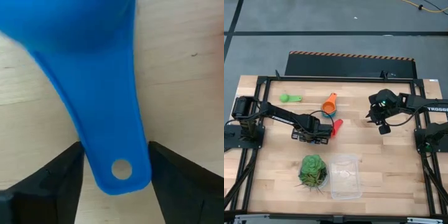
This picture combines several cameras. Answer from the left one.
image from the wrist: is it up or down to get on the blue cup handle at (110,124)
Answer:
Should be up.
